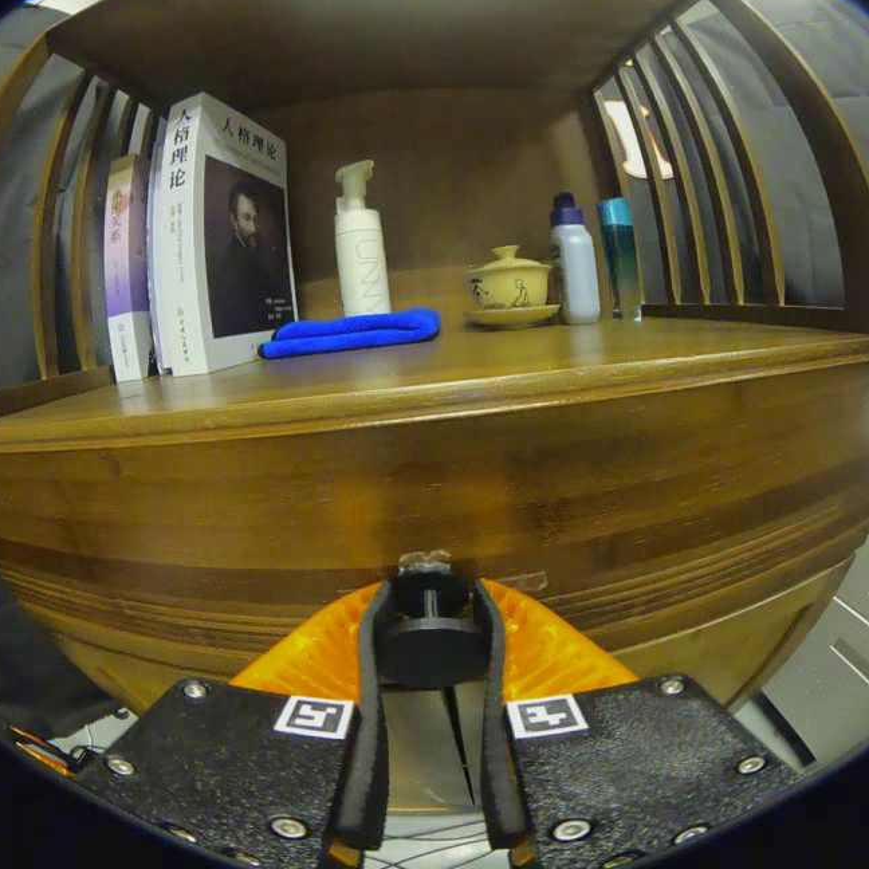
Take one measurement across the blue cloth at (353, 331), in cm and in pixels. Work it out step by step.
True span: about 13.7 cm
Edges: (267, 342), (440, 321)
Apparent span = sqrt((440 - 267)^2 + (342 - 321)^2) = 174 px
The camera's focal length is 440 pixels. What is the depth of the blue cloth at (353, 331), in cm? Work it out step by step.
Distance from the camera = focal length * true span / apparent span = 440 * 13.7 / 174 = 34.6 cm
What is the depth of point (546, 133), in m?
0.427
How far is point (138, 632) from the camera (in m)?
0.150
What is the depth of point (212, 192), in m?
0.263
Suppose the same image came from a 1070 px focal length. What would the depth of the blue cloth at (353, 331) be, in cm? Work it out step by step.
Distance from the camera = focal length * true span / apparent span = 1070 * 13.7 / 174 = 84.2 cm
